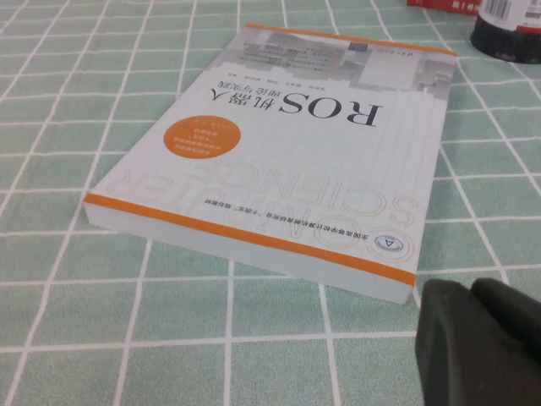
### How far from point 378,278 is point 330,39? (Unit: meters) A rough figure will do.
0.28 meters.

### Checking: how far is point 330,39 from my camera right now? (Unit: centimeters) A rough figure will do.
46 centimeters.

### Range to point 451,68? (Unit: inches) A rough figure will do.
16 inches.

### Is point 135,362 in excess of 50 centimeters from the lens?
No.

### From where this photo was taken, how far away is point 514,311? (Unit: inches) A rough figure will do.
4 inches.

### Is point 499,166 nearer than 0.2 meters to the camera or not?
No.

